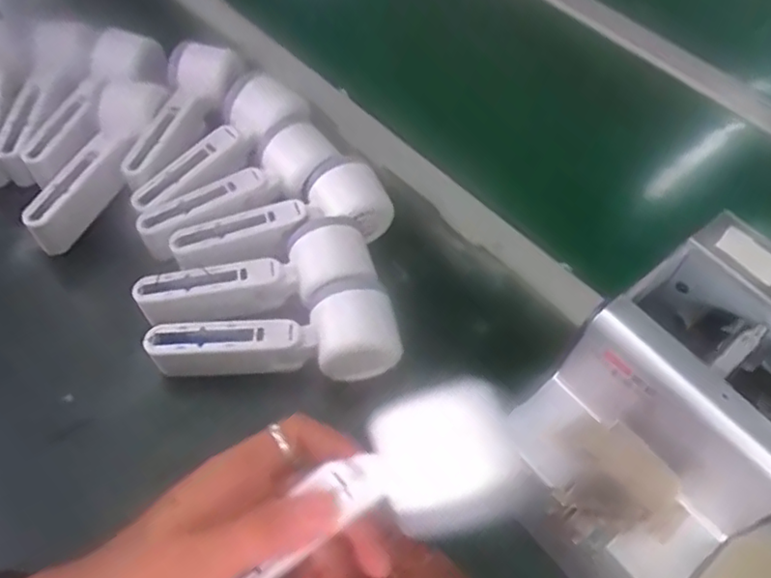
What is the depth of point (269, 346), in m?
0.41
